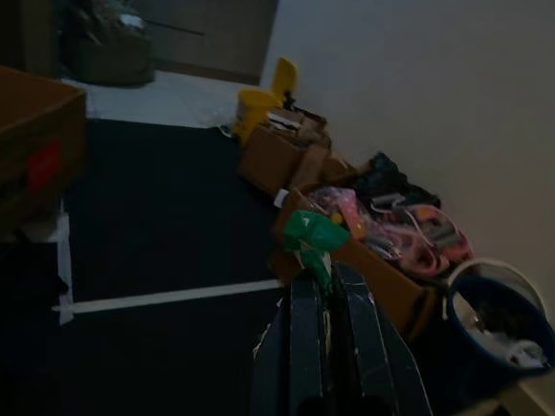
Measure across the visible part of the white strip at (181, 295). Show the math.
Physical size ≈ 60.0 cm
Edge pixels: (56, 310), (280, 284)
Size in the image = √((280 − 56)² + (310 − 284)²) = 226 px
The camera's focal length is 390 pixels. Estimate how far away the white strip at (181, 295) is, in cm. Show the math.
Depth = focal length × physical size ÷ size in the image = 390 × 60.0 ÷ 226 = 103.5 cm
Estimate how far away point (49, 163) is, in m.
0.675
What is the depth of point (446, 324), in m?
0.945
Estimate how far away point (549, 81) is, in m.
0.956
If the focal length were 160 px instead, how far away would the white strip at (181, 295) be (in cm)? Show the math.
Depth = focal length × physical size ÷ size in the image = 160 × 60.0 ÷ 226 = 42.5 cm
